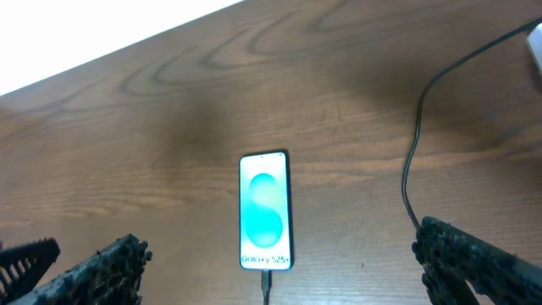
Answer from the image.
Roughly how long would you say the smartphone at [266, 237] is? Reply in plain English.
Estimated 6.2 in.

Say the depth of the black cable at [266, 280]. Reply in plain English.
Somewhere near 14.3 in.

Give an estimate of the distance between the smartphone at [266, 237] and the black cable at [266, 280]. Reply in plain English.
I get 2.1 in.

